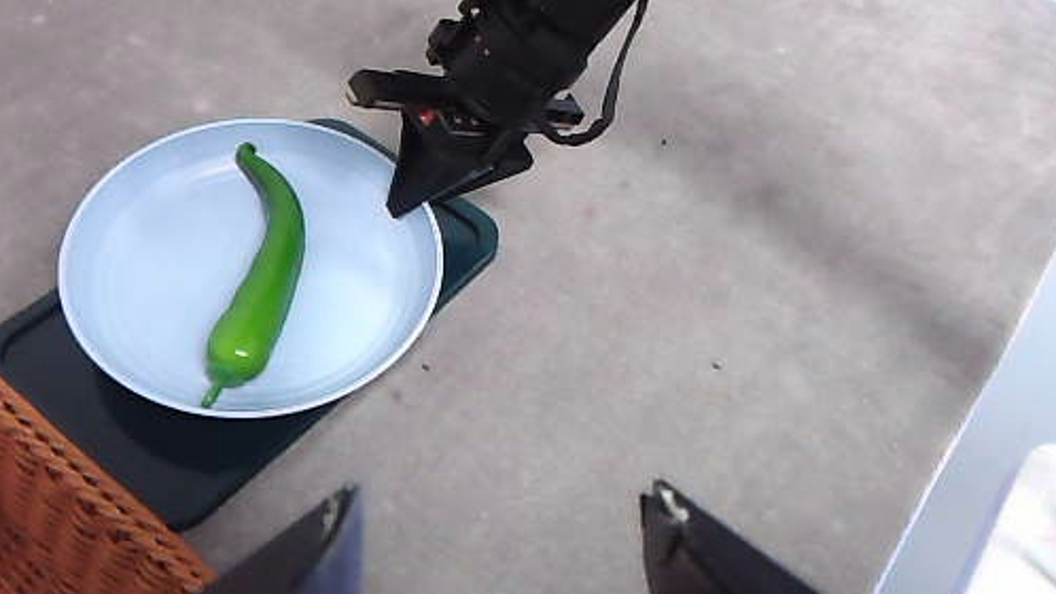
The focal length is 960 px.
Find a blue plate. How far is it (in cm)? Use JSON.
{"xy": [162, 236], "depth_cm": 57.0}
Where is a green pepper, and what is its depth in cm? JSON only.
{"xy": [247, 332], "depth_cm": 50.8}
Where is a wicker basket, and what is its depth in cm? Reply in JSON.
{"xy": [77, 565], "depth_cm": 42.4}
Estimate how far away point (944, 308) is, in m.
0.591
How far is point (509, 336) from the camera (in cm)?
55.3
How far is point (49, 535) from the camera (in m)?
0.430
